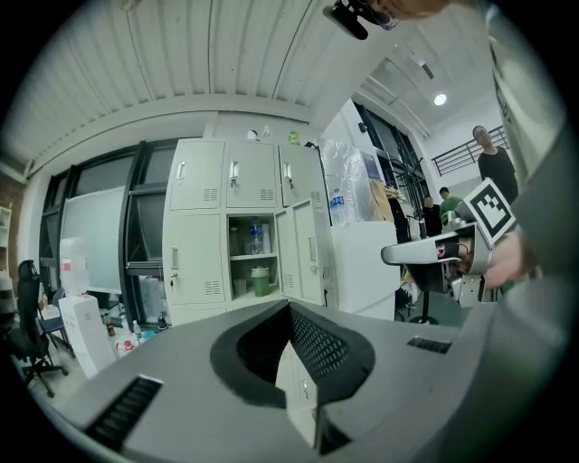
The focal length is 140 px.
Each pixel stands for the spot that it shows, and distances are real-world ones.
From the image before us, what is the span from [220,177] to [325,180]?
24.46 inches

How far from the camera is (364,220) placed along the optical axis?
0.896 metres

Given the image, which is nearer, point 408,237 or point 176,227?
point 176,227

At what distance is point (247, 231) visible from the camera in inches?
35.66

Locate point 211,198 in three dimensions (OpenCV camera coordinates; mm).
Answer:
(-385, -166, 603)

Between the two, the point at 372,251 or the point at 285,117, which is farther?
the point at 285,117

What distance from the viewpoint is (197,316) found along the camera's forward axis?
0.504 m

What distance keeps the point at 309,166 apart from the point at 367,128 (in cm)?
337.3

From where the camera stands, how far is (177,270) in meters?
0.506

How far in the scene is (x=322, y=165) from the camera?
2.784ft

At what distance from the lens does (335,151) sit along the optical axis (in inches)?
35.85

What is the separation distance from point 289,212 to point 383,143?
3.789 meters

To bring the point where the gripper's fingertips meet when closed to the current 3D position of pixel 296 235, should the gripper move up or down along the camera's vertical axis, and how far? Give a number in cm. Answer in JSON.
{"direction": "up", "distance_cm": 4.0}

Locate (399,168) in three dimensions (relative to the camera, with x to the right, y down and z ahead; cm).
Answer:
(271.3, -158.8, 268.3)

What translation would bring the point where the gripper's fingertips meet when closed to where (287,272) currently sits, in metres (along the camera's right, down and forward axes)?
(-0.022, 0.141, 0.532)

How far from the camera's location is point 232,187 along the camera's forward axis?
643 mm

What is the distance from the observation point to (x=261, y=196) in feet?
2.258

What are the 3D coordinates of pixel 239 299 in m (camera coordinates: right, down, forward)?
(-0.244, 0.325, 0.596)

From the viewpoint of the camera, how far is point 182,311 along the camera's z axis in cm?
48.2

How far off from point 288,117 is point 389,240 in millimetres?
1696

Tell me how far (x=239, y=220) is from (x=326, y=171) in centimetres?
65.4

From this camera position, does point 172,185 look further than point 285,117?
No

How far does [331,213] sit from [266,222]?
1.409 feet

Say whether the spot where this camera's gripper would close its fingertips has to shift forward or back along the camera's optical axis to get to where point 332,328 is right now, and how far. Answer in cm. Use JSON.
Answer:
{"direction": "back", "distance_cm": 5.0}

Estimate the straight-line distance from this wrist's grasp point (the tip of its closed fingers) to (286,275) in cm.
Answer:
55.9

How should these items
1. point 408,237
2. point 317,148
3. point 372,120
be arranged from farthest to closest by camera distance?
1. point 372,120
2. point 408,237
3. point 317,148

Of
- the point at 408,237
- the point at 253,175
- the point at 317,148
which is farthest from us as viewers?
the point at 408,237
